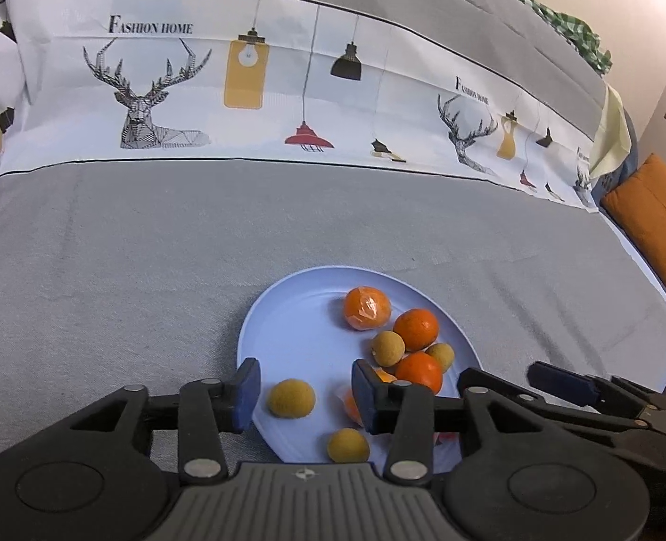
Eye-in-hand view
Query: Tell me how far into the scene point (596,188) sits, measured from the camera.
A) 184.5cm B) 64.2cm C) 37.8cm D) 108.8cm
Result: D
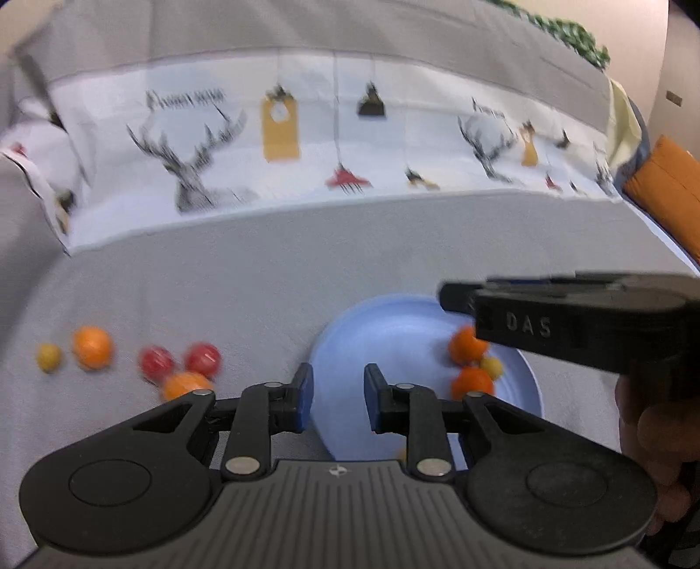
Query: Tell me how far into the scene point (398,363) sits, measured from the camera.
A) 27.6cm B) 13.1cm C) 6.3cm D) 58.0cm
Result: A
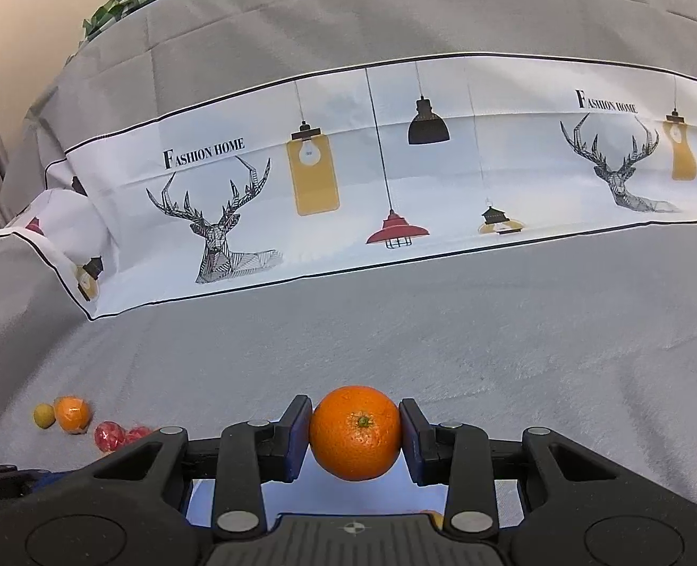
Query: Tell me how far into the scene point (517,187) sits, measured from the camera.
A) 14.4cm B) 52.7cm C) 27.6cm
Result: B
